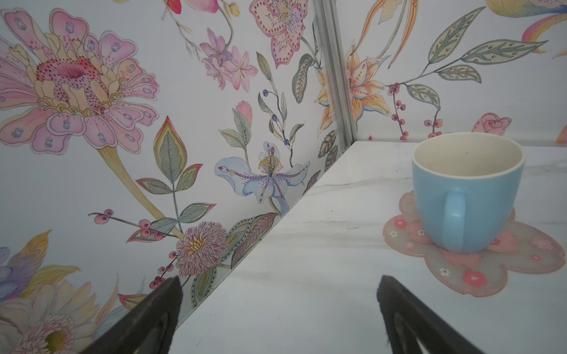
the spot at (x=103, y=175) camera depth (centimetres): 24.6
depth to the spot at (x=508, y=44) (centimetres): 32.4
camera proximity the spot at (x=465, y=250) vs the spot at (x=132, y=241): spot at (x=465, y=250)
